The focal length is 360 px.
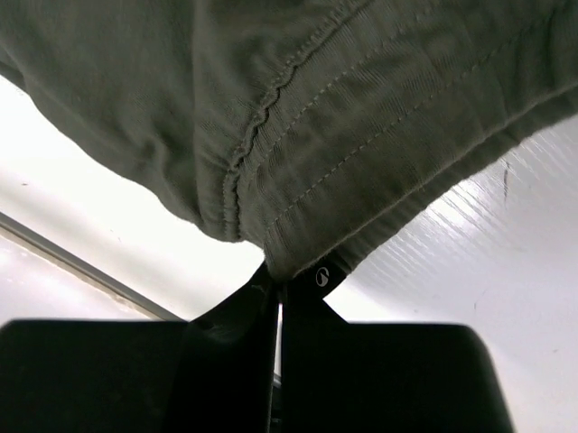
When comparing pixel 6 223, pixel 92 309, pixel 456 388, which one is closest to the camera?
pixel 456 388

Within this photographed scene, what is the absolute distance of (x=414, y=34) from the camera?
97 mm

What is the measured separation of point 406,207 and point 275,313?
7.3 cm

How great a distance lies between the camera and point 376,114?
107mm

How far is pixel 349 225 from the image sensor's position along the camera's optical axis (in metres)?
0.12

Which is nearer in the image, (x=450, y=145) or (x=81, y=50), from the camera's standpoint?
(x=450, y=145)

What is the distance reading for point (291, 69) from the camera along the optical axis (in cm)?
11.0

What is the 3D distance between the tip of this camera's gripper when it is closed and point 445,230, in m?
0.07

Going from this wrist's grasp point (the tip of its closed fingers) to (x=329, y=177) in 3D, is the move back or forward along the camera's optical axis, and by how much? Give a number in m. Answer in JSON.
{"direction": "back", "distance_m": 0.035}

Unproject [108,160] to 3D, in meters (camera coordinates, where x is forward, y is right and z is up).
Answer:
(0.161, -0.086, 0.025)

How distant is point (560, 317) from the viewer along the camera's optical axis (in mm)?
167

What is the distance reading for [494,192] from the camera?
5.28 inches

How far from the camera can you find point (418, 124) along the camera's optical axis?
4.23 inches

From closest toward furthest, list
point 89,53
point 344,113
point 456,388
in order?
point 456,388 → point 344,113 → point 89,53

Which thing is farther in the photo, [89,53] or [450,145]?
[89,53]

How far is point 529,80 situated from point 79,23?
0.488 feet

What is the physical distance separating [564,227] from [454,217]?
4.0 centimetres

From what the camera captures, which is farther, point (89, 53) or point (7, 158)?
point (7, 158)

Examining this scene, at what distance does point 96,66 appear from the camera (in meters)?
0.13

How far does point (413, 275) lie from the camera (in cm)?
17.7

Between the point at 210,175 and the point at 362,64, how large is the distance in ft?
0.23

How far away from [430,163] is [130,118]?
115 mm

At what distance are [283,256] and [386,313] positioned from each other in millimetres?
111

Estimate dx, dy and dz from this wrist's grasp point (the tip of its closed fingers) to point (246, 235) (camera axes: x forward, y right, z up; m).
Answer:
(0.004, -0.016, 0.010)

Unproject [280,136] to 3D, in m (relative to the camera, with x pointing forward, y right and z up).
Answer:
(0.118, -0.006, 0.026)

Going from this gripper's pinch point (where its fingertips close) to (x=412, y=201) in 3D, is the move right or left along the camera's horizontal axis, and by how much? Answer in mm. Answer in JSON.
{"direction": "right", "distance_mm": 50}

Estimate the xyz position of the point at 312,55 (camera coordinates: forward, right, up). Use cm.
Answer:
(10.6, 0.4, 4.8)
